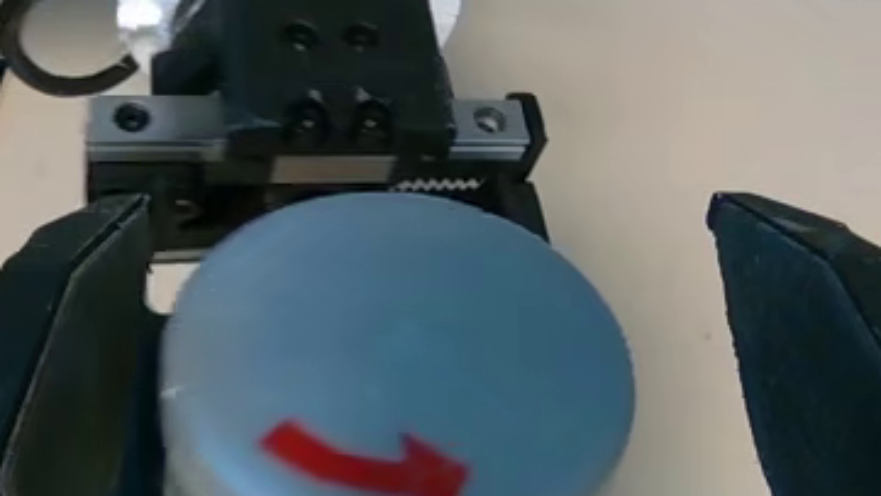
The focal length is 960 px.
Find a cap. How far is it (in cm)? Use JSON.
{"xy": [396, 370], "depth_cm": 10.2}
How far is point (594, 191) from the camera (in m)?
0.347
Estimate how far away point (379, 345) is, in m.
0.103
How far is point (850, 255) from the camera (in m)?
0.098
